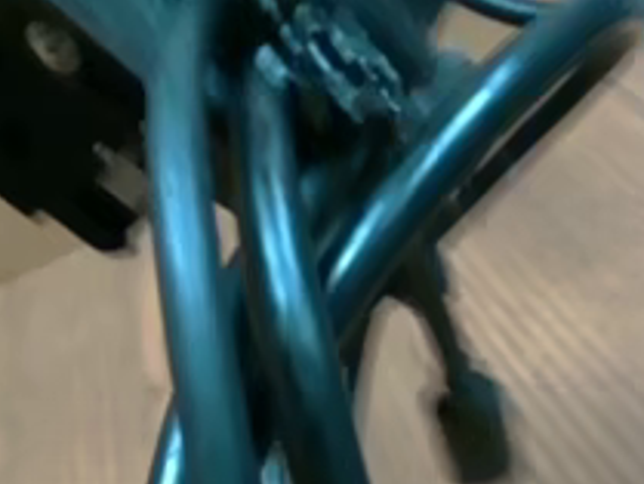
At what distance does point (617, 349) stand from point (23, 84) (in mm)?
452

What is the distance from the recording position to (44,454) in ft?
2.10

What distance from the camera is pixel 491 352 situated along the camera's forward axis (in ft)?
1.91

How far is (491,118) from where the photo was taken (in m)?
0.09

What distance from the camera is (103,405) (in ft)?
2.19

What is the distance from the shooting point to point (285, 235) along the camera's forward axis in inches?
3.08

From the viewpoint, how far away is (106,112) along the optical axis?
0.16 m

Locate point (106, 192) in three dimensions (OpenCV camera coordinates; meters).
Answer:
(-0.038, -0.009, 0.172)

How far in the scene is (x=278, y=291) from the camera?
78 mm

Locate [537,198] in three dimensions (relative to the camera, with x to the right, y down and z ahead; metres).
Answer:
(0.137, -0.026, 0.700)

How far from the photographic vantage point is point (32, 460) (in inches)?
25.12

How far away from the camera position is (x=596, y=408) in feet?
1.72

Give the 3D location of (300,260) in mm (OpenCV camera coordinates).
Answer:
(-2, 1, 78)
